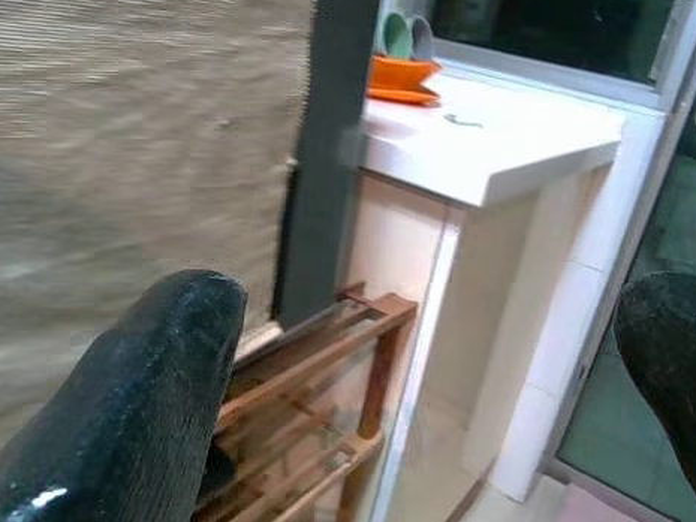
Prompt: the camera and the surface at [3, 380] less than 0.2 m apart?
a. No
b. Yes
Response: a. No

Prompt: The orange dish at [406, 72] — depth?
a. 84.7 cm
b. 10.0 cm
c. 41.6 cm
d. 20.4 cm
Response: a. 84.7 cm

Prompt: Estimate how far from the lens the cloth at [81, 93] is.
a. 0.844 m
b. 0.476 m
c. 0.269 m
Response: c. 0.269 m

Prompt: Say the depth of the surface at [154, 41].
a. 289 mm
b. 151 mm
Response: a. 289 mm

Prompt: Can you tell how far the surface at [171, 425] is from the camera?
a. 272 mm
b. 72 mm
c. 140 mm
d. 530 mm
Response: b. 72 mm

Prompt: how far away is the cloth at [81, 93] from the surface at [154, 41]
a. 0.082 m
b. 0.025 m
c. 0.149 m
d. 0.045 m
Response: d. 0.045 m

